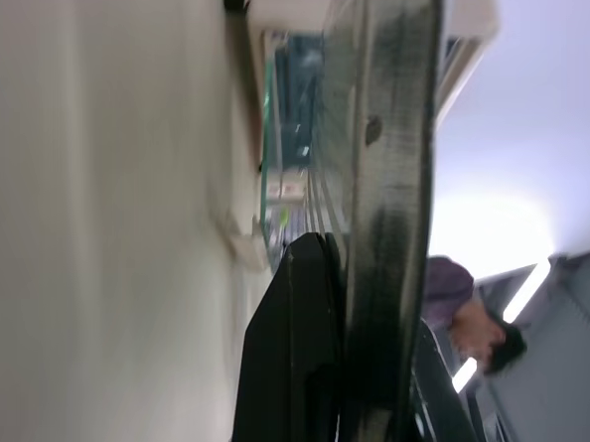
distance from camera to point x=263, y=318? Approx. 2.6 inches.
What's the depth of point x=293, y=282 in this frame? Approx. 2.8 inches.
Between point x=321, y=265 and point x=263, y=318, how far is it? Approx. 0.6 inches.
How far off is point x=249, y=330 from whoever took this picture? Approx. 2.6 inches.
Give the depth of point x=321, y=265 relative to the camera. Approx. 2.9 inches.
